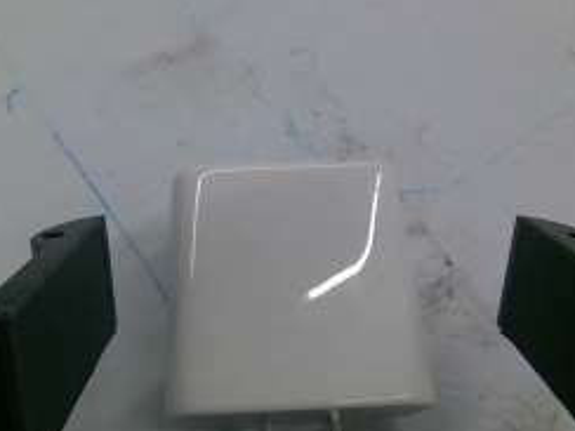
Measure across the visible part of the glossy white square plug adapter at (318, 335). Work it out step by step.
Actual span ≈ 4.4 cm
Edge pixels: (172, 342), (420, 331)
Span in the image = √((420 − 172)² + (342 − 331)²) = 248 px
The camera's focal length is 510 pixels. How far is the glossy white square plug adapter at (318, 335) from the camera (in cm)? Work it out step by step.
Depth = focal length × actual span ÷ span in the image = 510 × 4.4 ÷ 248 = 9.0 cm
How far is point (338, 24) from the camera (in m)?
0.16
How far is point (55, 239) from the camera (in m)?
0.09
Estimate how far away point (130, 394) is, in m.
0.11
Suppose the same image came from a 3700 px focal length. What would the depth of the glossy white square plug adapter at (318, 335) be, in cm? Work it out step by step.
Depth = focal length × actual span ÷ span in the image = 3700 × 4.4 ÷ 248 = 65.6 cm
